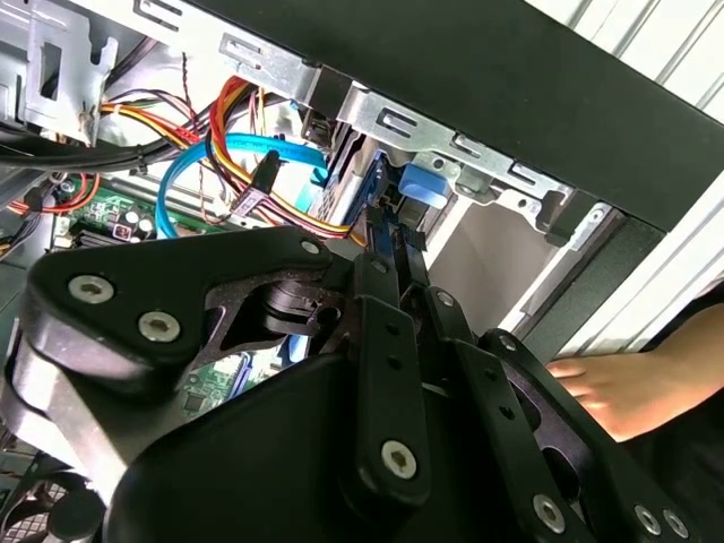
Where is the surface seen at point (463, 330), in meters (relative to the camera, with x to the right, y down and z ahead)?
(0.026, 0.016, 0.115)

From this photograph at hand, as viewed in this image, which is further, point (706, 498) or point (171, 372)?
point (706, 498)

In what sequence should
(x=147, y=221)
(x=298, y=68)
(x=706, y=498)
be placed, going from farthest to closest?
(x=706, y=498) → (x=147, y=221) → (x=298, y=68)

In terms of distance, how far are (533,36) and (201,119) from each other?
17.4 centimetres

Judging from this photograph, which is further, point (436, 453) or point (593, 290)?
point (593, 290)

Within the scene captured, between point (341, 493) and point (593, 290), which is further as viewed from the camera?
point (593, 290)

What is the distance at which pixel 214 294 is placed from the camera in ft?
0.27

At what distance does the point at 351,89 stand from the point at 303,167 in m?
0.18

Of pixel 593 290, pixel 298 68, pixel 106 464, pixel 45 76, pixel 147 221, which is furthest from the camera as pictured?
pixel 147 221

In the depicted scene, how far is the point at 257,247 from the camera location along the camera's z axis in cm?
9.8

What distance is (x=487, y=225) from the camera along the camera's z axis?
0.861 feet

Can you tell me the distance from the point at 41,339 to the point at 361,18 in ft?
0.33

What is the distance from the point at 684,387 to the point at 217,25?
1.629ft

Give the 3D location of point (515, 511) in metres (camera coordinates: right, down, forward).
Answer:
(0.022, 0.035, 0.064)

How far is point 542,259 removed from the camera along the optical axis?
17.8 cm

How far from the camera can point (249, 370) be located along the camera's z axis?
392 mm

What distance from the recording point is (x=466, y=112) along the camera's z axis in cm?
13.0

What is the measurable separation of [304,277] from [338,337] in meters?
0.02

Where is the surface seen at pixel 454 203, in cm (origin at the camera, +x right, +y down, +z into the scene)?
(3.5, -2.5, 16.7)

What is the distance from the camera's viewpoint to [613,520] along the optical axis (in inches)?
3.12

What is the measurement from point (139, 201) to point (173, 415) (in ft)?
0.90

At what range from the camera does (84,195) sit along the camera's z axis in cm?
28.3

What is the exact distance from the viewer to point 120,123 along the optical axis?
0.28 metres
